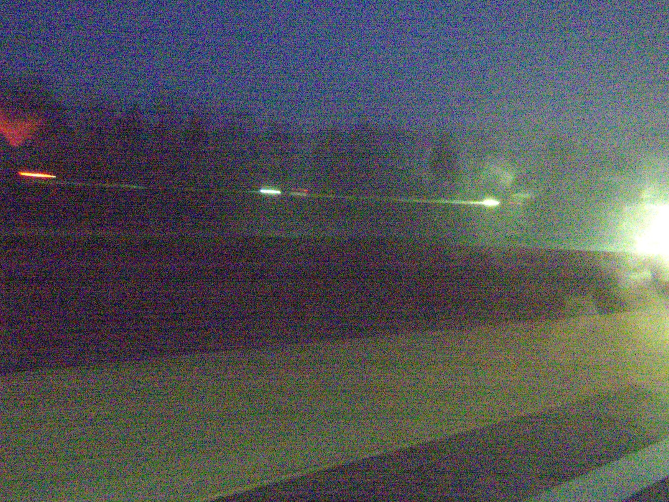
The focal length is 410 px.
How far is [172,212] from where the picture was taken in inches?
1455

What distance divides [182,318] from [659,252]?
10320 mm

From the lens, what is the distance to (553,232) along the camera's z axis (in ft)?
166

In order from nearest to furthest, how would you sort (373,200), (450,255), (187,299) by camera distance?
(187,299) → (450,255) → (373,200)

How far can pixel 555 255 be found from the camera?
687 centimetres

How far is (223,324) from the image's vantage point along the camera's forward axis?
3.12m

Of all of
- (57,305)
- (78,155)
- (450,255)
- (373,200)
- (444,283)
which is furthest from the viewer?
(373,200)

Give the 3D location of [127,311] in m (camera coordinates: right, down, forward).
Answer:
(-1.46, 0.41, 2.92)

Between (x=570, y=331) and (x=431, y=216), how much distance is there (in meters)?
47.6

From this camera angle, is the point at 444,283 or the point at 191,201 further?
the point at 191,201

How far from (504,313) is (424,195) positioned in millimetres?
51211

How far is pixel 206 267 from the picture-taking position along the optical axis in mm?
3827

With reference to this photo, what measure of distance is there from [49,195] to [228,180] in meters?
14.5

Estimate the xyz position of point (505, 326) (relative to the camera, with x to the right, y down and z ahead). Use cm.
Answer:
(173, 73, 412)

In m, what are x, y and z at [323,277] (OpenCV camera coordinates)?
(-0.11, 0.27, 4.30)

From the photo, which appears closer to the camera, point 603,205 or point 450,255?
point 450,255

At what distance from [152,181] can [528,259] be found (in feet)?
118

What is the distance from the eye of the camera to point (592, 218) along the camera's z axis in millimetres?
60546

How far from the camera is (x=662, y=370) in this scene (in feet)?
17.7

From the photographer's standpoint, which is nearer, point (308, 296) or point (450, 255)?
point (308, 296)

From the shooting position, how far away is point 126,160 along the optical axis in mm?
35452

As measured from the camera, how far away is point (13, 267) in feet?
10.4

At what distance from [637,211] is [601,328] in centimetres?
7058
